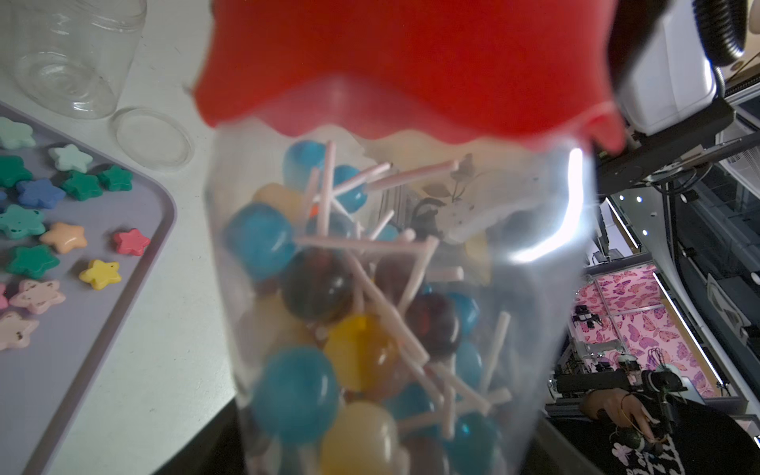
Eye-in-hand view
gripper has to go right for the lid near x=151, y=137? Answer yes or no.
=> No.
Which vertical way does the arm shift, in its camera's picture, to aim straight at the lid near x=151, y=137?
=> Up.
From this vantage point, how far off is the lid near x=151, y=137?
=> 28.8 cm.
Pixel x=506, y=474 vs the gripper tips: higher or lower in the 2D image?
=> Lower.
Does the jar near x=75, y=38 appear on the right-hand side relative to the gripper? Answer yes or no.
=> No.
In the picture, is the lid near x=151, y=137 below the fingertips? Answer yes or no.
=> No.
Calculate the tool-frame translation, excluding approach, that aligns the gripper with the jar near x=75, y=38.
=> Left: 22.3 cm, up: 12.1 cm.
